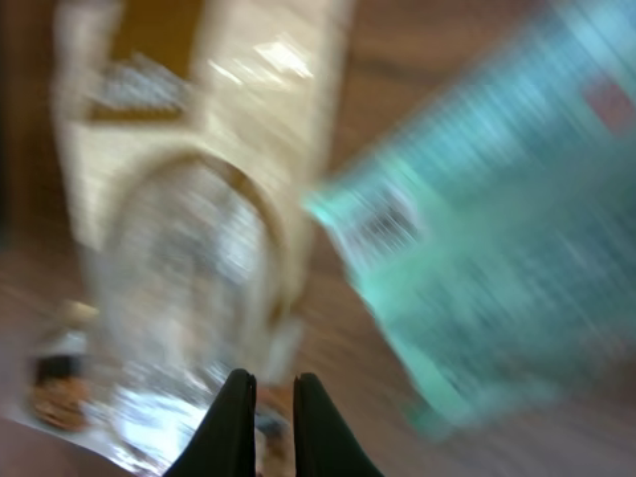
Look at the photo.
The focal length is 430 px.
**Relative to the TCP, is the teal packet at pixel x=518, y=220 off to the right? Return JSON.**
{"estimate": true}

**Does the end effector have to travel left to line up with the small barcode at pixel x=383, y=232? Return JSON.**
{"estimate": false}

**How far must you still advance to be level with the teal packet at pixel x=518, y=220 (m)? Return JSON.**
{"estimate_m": 0.031}

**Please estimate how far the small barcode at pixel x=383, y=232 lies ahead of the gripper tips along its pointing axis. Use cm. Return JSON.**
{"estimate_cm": 5.3}

